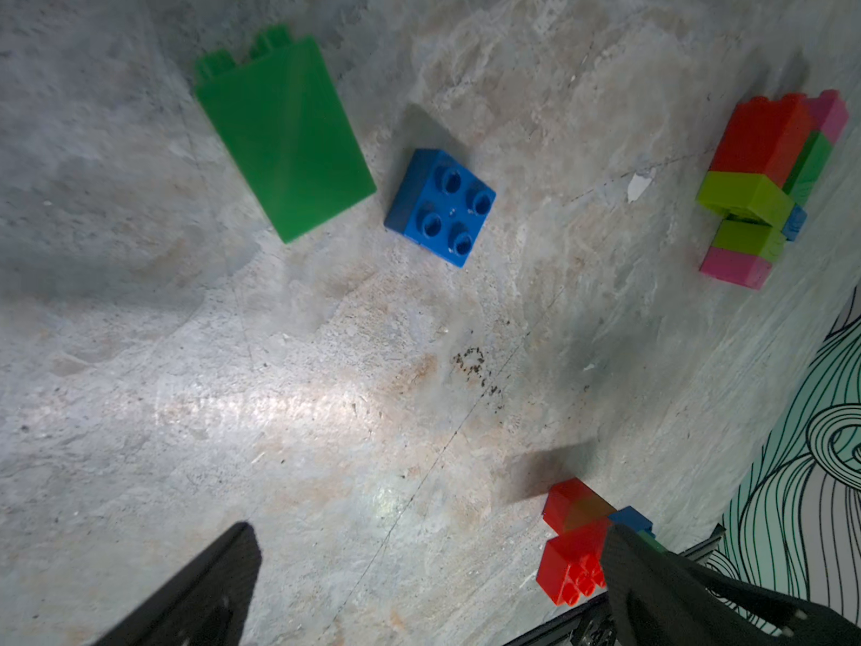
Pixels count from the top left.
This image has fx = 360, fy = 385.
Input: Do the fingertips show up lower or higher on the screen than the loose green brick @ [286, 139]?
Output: The fingertips are lower in the image.
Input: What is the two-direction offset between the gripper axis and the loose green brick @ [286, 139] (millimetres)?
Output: It's 38 mm left and 86 mm up in the gripper's frame.
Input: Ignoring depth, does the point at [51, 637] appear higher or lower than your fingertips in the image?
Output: The point at [51, 637] is lower in the image.
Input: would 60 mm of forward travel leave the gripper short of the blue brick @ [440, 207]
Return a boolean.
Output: True
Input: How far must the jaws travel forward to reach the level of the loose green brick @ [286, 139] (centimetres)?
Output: About 4 cm, forward only.
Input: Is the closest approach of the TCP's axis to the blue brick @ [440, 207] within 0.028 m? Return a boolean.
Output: False
